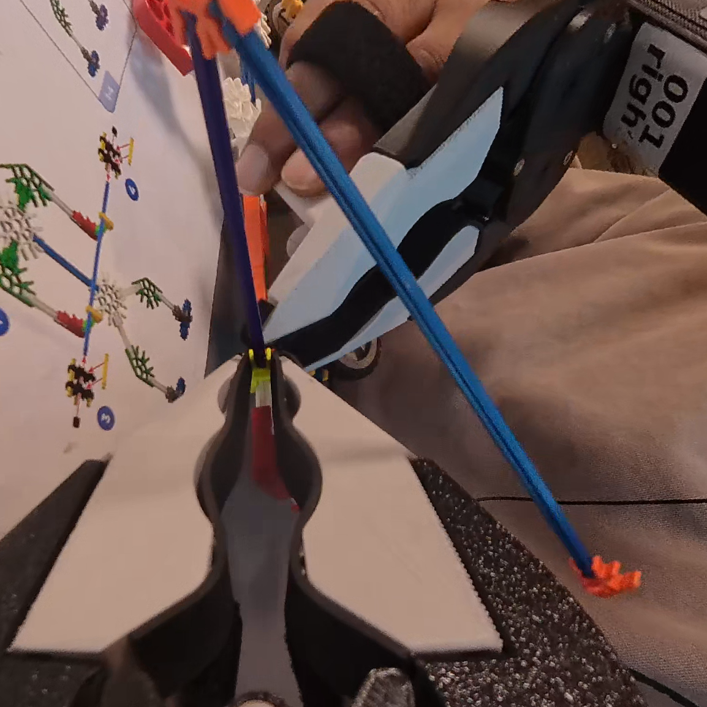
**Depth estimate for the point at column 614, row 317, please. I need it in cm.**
32.0 centimeters

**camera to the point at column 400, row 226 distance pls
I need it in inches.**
6.3 inches

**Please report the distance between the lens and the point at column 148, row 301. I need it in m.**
0.157 meters

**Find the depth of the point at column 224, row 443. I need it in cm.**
9.7 centimeters

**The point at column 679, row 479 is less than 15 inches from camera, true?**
yes

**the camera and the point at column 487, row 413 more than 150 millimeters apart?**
no

